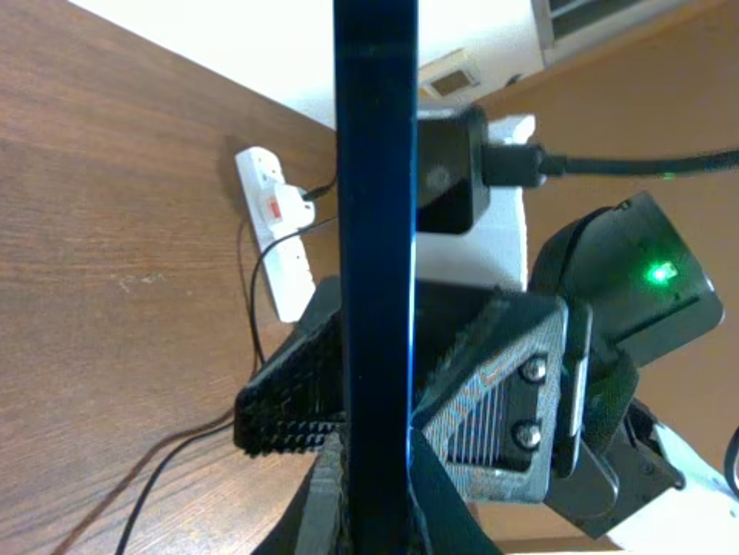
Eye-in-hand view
**What's the depth of the spot at 162,333 in this frame? A rough figure will do. Spell it out.**
forty-two centimetres

**The spot at 196,236 and the spot at 34,454: which is further from the camera?**
the spot at 196,236

**Distance of the spot at 528,50 from the lens? A rough figure will do. Spell it out.**
seventy-seven centimetres

